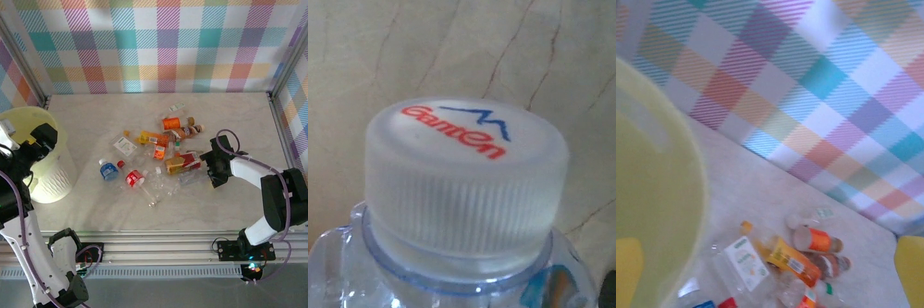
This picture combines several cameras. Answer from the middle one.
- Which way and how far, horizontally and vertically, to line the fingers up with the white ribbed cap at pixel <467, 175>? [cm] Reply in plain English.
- The move is 0.4 centimetres to the right and 4.2 centimetres up.
